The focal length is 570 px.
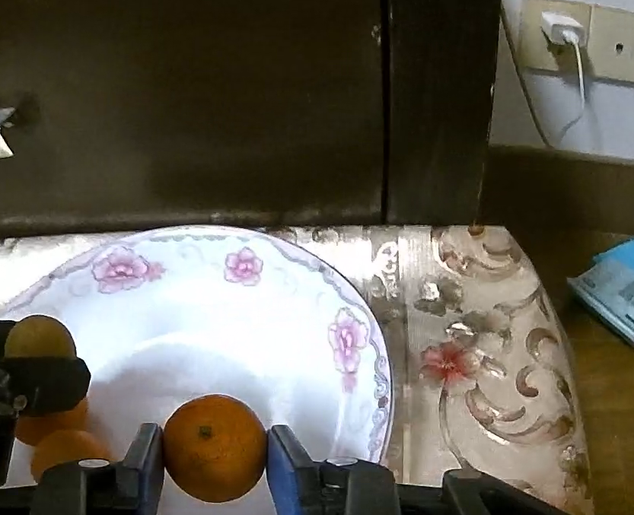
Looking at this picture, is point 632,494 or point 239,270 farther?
point 632,494

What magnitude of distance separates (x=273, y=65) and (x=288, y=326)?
11.3 cm

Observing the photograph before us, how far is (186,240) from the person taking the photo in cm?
25.8

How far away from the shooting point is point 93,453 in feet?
0.59

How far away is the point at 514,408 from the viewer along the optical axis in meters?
0.21

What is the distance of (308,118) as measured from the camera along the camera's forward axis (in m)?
0.25

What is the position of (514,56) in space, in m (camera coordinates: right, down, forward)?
(0.237, -0.234, 0.606)

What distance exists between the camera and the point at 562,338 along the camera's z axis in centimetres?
24.7

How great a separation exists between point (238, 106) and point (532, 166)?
1.778ft

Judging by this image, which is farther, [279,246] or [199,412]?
[279,246]

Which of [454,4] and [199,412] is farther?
[454,4]

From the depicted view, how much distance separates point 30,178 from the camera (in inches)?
11.08

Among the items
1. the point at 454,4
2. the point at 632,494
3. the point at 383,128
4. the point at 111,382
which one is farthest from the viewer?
the point at 632,494

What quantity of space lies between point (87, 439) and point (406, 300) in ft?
0.50

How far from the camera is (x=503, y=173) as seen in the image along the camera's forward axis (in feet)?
2.29

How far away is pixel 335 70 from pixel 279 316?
10.9cm

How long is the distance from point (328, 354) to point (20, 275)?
0.611ft

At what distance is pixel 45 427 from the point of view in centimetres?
19.0

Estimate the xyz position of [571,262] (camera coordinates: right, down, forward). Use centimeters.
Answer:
(33.6, 0.2, 68.9)

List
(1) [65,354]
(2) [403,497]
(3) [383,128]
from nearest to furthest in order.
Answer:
(2) [403,497], (1) [65,354], (3) [383,128]

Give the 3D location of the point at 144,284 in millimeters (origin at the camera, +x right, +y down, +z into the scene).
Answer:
(-81, 13, 259)

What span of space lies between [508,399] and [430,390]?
3.3 centimetres

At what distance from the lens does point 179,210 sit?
0.952 feet
